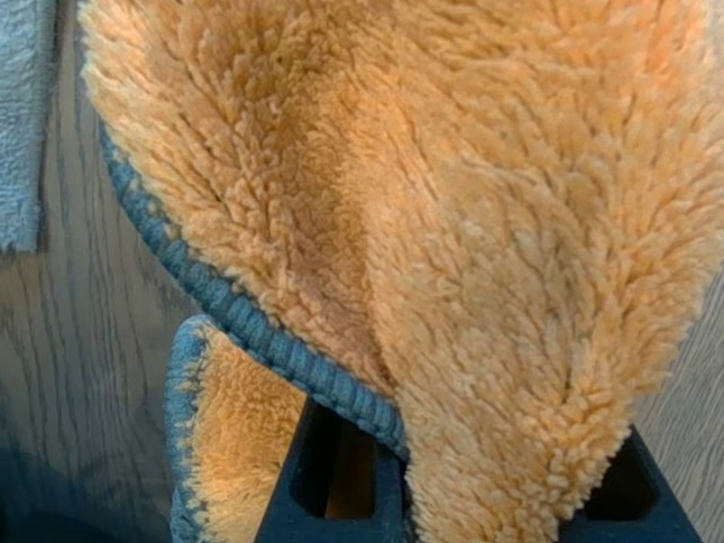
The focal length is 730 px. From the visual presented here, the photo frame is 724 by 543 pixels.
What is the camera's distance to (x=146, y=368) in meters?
0.490

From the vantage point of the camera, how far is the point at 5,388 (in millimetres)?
504

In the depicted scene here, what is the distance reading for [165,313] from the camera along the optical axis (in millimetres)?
474

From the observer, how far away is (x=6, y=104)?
408mm

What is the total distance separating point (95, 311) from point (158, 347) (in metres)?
0.046

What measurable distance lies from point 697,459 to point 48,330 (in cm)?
45.7

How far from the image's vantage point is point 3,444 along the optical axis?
20.51 inches

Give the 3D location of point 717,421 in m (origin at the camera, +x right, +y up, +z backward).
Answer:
(0.246, -0.103, -0.484)

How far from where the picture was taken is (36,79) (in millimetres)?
412

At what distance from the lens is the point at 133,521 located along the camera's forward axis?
1.763 ft

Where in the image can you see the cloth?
[455,194]

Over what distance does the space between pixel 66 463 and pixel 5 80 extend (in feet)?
0.897

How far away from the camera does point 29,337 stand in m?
0.488

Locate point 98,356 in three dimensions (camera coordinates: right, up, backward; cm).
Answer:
(-17.8, -5.7, -48.9)
